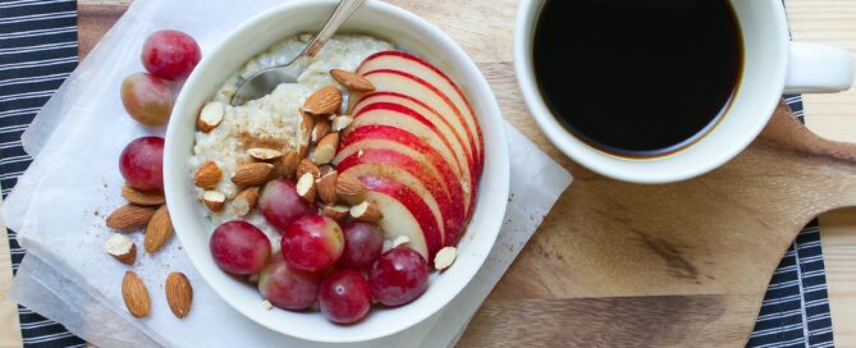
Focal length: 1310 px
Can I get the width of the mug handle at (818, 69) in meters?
About 0.024 meters, judging by the image.
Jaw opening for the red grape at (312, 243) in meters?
That'd be about 0.021 meters.
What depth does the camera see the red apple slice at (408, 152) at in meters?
Maybe 0.509 meters.
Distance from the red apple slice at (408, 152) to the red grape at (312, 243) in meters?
Around 0.052 meters, point to point.
